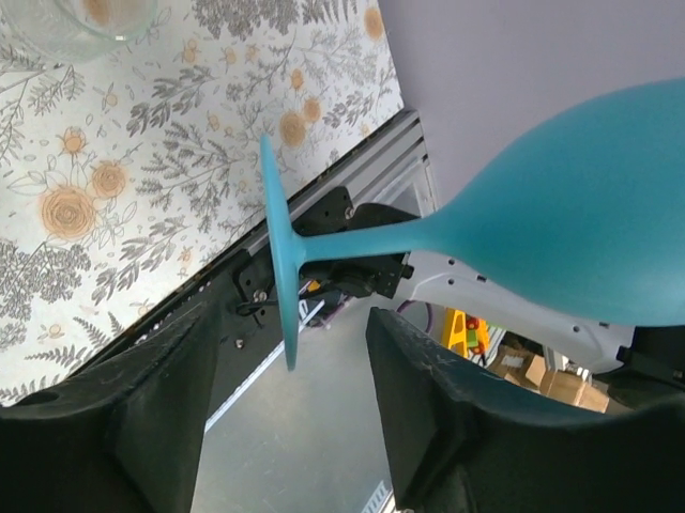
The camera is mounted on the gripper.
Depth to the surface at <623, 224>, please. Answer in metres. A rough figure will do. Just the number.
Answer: 0.13
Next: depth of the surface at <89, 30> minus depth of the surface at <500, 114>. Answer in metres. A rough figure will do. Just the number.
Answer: -0.42
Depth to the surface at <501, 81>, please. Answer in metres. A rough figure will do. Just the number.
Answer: 0.63
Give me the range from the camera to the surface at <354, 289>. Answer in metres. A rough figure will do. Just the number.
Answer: 0.44
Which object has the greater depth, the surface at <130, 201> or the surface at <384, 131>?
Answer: surface at <384, 131>
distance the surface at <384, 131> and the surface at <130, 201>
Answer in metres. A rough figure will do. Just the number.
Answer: 0.41
